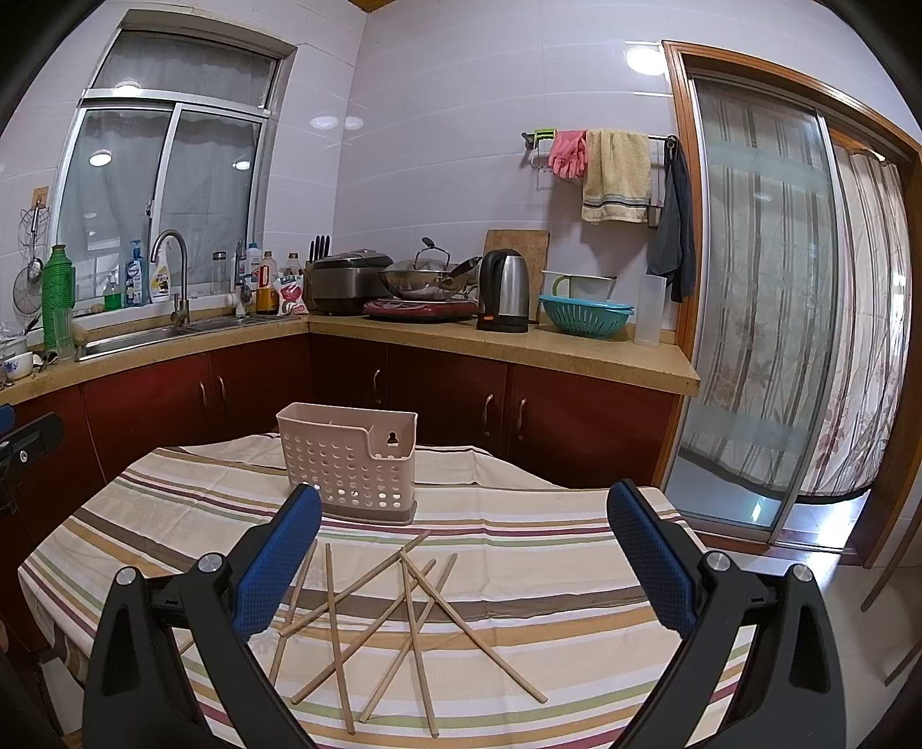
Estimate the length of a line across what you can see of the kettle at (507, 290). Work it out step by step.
Real size ≈ 14.1 cm
Edge pixels: (479, 289), (529, 291)
Apparent size = √((529 - 479)² + (291 - 289)²) = 50 px
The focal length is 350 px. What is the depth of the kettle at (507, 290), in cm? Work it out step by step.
Depth = focal length × real size / apparent size = 350 × 14.1 / 50 = 98.7 cm
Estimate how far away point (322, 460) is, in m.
0.434
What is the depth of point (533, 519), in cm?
48.7
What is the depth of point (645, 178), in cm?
91.8
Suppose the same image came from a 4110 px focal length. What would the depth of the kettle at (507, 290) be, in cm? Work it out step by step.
Depth = focal length × real size / apparent size = 4110 × 14.1 / 50 = 1159.0 cm
